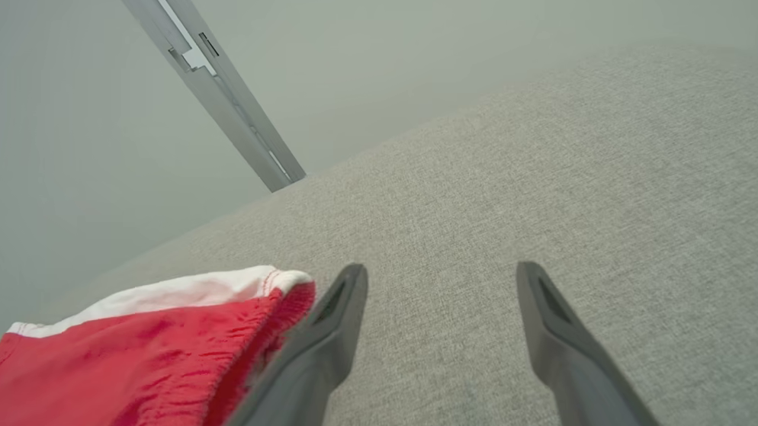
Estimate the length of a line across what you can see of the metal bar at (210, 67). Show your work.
Real size: about 7.7 cm
Endpoints: (187, 85), (227, 55)
Apparent size = sqrt((227 - 187)^2 + (85 - 55)^2) = 50 px
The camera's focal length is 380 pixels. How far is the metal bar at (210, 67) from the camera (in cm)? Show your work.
Distance = focal length * real size / apparent size = 380 * 7.7 / 50 = 58.5 cm
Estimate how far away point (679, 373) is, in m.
0.124
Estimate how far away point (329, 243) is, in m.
0.247
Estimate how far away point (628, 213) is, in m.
0.179
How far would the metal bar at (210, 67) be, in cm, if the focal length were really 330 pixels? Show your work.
Distance = focal length * real size / apparent size = 330 * 7.7 / 50 = 50.8 cm
